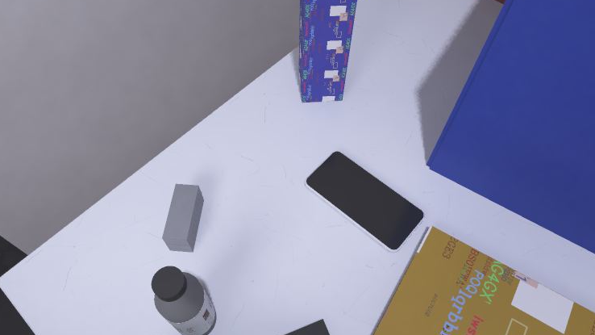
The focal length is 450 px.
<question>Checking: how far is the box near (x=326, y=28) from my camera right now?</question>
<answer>58.6 centimetres from the camera.</answer>
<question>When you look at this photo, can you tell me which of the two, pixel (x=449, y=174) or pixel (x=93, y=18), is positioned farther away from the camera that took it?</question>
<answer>Pixel (x=93, y=18), I'd say.</answer>
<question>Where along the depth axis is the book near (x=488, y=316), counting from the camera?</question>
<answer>Approximately 52.8 centimetres.</answer>
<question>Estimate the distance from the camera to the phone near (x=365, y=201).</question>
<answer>I'd say 61.3 centimetres.</answer>
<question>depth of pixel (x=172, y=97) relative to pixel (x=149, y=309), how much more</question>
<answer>By about 48.1 centimetres.</answer>
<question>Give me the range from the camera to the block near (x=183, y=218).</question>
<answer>The depth is 56.0 centimetres.</answer>
